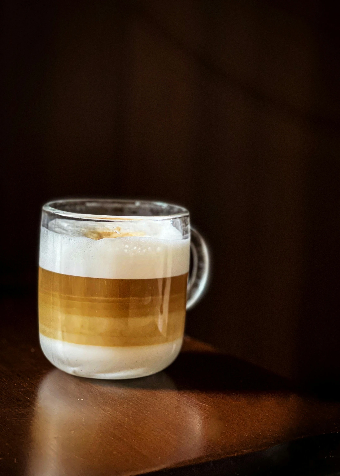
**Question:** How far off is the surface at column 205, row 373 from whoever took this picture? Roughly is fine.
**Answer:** Relative to the camera, the surface at column 205, row 373 sits at a depth of 50 centimeters.

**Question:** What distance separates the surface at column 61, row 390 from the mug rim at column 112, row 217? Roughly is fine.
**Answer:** A string stretched from the surface at column 61, row 390 to the mug rim at column 112, row 217 would measure 10 centimeters.

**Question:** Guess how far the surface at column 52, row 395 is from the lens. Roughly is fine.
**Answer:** Seen from the camera, the surface at column 52, row 395 lies at a depth of 45 centimeters.

